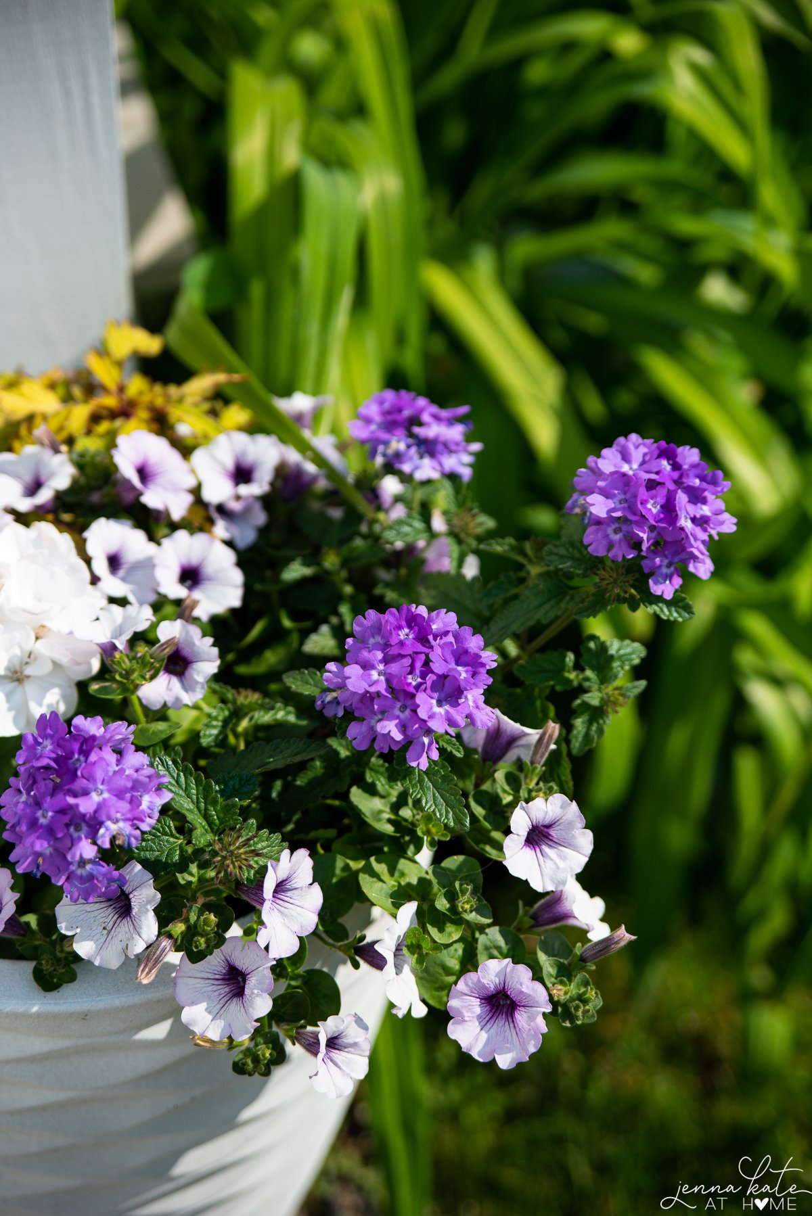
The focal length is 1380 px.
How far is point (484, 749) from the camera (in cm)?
54.3
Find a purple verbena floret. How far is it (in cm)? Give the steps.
Pixel: (409, 681)
Edges: (315, 705), (496, 657)
Size in pixels = √((496 - 315)² + (705 - 657)²) = 187 px
Actual size ≈ 6.4 cm
Depth = focal length · actual size / size in pixels = 1380 · 6.4 / 187 = 47.2 cm
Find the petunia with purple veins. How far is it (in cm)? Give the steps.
Pixel: (498, 1012)
Edges: (493, 958), (504, 1068)
Size in pixels = √((504 - 493)² + (1068 - 958)²) = 111 px
Actual size ≈ 3.8 cm
Depth = focal length · actual size / size in pixels = 1380 · 3.8 / 111 = 47.2 cm
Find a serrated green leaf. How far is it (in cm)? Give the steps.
Pixel: (266, 757)
Edges: (210, 767), (325, 744)
Size in pixels = √((325 - 210)² + (767 - 744)²) = 117 px
Actual size ≈ 4.4 cm
Depth = focal length · actual size / size in pixels = 1380 · 4.4 / 117 = 51.9 cm
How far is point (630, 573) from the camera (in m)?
0.511
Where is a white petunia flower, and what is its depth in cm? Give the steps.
Pixel: (400, 966)
Edges: (398, 909), (404, 1016)
Size in pixels = √((404 - 398)² + (1016 - 909)²) = 107 px
Actual size ≈ 3.7 cm
Depth = focal length · actual size / size in pixels = 1380 · 3.7 / 107 = 47.7 cm
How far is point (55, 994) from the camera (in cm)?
49.3
